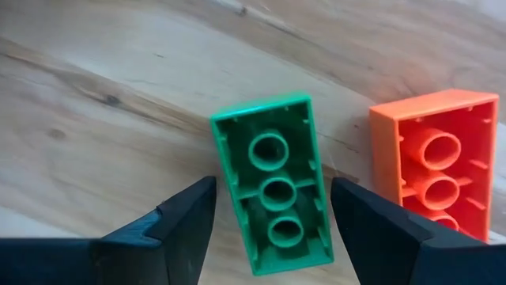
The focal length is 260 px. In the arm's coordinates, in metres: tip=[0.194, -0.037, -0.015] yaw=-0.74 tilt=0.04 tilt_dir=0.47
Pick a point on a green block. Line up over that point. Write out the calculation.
Green block: at (276, 194)
Where the gripper would land: (278, 189)
Gap right in the image ≈ -0.001 m
Gap up in the image ≈ 0.004 m
Image right, in the arm's axes = (cos(yaw), sin(yaw)) = (cos(-0.74), sin(-0.74)) = (0.738, -0.674)
Image up, in the arm's axes = (-sin(yaw), cos(yaw)) = (0.674, 0.738)
Move = gap right · image right + gap up · image up = -0.001 · (0.738, -0.674) + 0.004 · (0.674, 0.738) = (0.002, 0.004) m
Target = tip + move = (0.194, -0.037) + (0.002, 0.004) = (0.196, -0.033) m
Distance to move = √(0.002² + 0.004²) = 0.004 m
Already lined up (within 0.02 m)? 0.004 < 0.02, so yes
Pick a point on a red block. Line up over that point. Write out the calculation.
Red block: at (439, 165)
Where the gripper would land: (278, 189)
Gap right in the image ≈ 0.054 m
Gap up in the image ≈ 0.018 m
Image right, in the arm's axes = (cos(yaw), sin(yaw)) = (cos(-0.74), sin(-0.74)) = (0.738, -0.674)
Image up, in the arm's axes = (-sin(yaw), cos(yaw)) = (0.674, 0.738)
Move = gap right · image right + gap up · image up = 0.054 · (0.738, -0.674) + 0.018 · (0.674, 0.738) = (0.052, -0.023) m
Target = tip + move = (0.194, -0.037) + (0.052, -0.023) = (0.246, -0.060) m
Distance to move = √(0.052² + (-0.023)²) = 0.057 m
Already lined up (within 0.02 m)? 0.057 ≥ 0.02, so no
